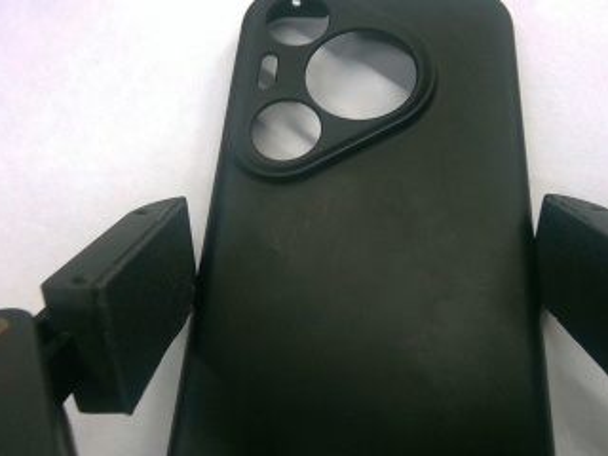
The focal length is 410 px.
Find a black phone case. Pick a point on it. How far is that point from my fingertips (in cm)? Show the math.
Where the fingertips would meet: pixel (366, 251), depth ≈ 11.2 cm
Black phone case: pixel (365, 352), depth ≈ 8.0 cm
Forward = object depth − fingertip depth = 8.0 − 11.2 = -3.2 cm
Right of the fingertips ≈ -0.3 cm
Down from the fingertips ≈ 1.8 cm
Distance = √(forward² + right² + down²) = √((-3.2)² + (-0.3)² + 1.8²) = 3.7 cm
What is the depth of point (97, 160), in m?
0.117
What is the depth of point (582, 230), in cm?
7.4
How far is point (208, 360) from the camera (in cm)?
8.2
